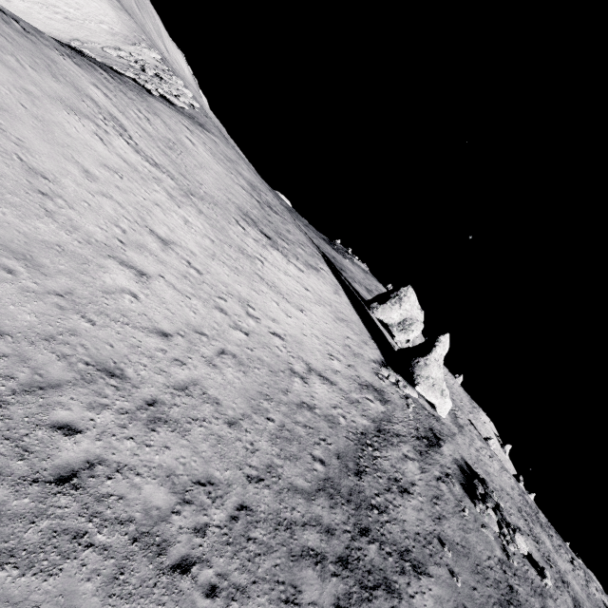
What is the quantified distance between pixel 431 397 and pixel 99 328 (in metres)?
26.3

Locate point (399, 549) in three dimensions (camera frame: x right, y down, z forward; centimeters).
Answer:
(404, 1040, 1288)

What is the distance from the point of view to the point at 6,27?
1372 cm

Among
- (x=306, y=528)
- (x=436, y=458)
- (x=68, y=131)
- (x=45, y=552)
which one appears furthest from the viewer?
(x=436, y=458)

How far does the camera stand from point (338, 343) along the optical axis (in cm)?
2381

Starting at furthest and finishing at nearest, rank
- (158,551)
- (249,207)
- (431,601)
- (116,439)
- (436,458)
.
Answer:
(249,207), (436,458), (431,601), (116,439), (158,551)

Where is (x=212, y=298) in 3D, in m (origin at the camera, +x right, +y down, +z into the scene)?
(-4.50, -0.26, 14.93)

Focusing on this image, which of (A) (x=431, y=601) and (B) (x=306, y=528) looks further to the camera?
(A) (x=431, y=601)

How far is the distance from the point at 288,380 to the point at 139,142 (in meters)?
16.2

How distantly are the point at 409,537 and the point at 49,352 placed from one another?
16.0 metres

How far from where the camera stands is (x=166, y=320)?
11.7m

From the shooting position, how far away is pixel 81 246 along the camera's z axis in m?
10.5

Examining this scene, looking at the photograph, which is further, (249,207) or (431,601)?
(249,207)

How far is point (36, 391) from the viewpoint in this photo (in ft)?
22.7

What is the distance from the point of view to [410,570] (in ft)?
40.9

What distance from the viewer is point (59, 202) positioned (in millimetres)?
10766

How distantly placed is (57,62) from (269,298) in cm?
1649

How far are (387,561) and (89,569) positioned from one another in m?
10.8

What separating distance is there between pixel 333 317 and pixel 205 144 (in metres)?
20.0

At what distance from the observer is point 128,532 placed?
6625 mm

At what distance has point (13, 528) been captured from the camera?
209 inches

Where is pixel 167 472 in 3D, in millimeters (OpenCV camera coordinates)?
(-3647, 4511, 8133)

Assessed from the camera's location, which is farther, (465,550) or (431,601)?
(465,550)
